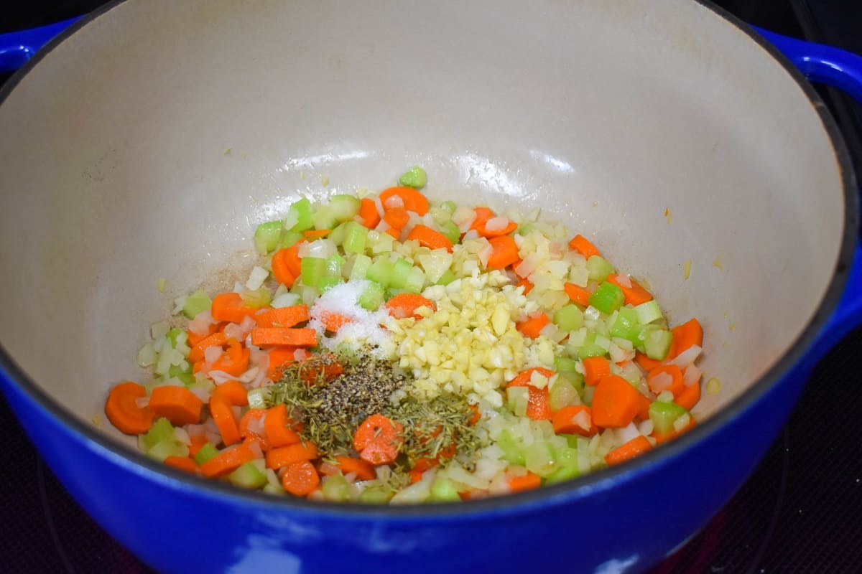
Prompt: Distance from the chopped vegetable mixture located at column 411, row 356 to the diced carrot located at column 284, row 336 in inches? Round it. Just the number.
Response: 2

Prompt: The chopped vegetable mixture located at column 411, row 356 or the diced carrot located at column 284, row 336: which one's larger?
Response: chopped vegetable mixture

